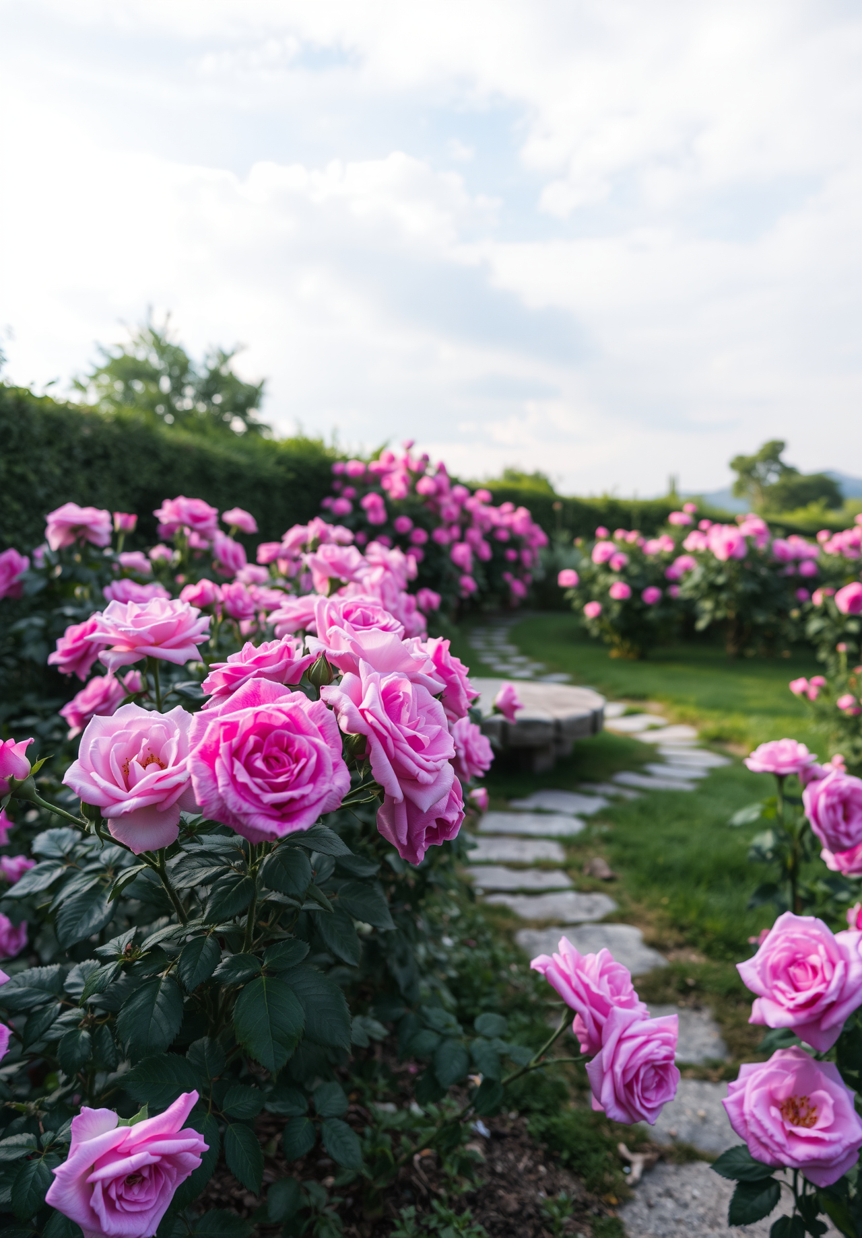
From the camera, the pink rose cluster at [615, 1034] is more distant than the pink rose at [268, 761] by 12 cm.
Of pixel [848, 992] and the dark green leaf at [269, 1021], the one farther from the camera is pixel [848, 992].
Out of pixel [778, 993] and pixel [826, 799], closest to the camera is pixel [778, 993].
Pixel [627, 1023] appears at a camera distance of 73 cm.
